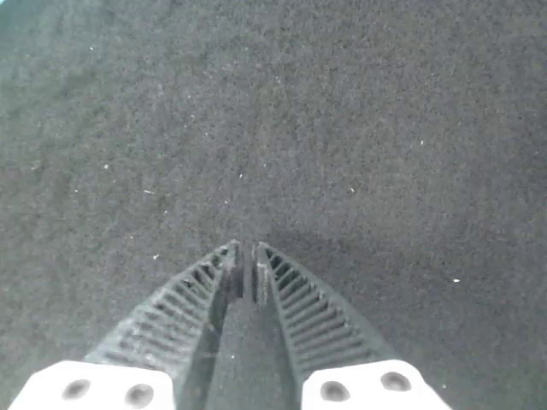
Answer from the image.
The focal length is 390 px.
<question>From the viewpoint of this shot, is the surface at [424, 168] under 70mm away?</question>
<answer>Nope.</answer>
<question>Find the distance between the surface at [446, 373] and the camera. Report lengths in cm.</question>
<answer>13.9cm.</answer>
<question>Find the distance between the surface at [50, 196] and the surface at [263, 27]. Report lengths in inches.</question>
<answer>4.2in.</answer>
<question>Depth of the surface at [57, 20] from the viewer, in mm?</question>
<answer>157mm.</answer>
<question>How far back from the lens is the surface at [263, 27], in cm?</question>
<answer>15.3cm.</answer>
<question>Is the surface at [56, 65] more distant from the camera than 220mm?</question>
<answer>Nope.</answer>
